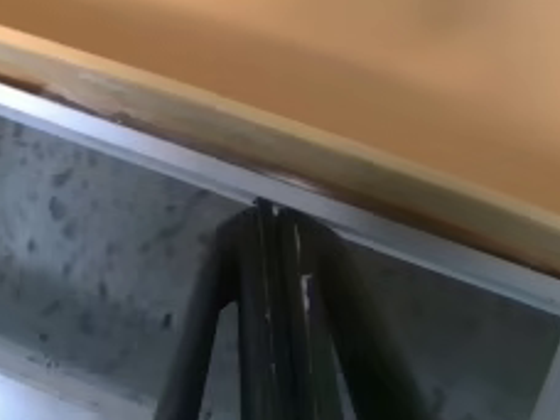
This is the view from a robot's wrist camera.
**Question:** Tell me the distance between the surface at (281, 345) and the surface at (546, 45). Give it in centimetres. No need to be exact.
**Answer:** My estimate is 9 centimetres.

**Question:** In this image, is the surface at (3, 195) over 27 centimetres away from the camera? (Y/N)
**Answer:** N.

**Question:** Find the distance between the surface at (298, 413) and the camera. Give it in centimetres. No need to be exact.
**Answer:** It's roughly 9 centimetres from the lens.

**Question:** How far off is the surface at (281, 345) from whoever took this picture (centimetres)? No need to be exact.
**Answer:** Roughly 9 centimetres from the viewpoint.

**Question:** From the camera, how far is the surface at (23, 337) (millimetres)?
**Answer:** 168 millimetres, roughly.

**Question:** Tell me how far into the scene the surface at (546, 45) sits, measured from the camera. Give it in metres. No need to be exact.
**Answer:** About 0.15 metres from the camera.

